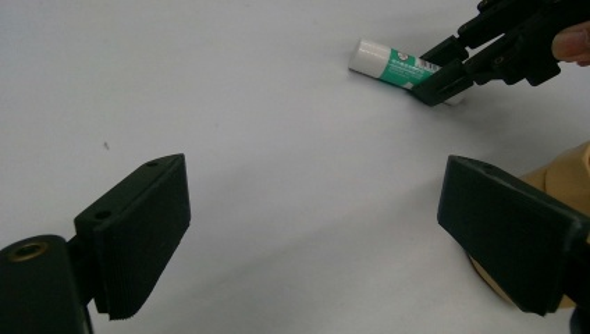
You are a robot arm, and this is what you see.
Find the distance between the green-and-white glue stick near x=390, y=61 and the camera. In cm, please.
Roughly 23.6 cm
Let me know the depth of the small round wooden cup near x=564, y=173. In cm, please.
Roughly 14.0 cm
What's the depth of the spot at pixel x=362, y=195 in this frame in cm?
Roughly 19.3 cm
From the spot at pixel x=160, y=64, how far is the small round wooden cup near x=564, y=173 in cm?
Roughly 24.3 cm
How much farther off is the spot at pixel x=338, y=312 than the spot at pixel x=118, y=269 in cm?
Roughly 8.8 cm
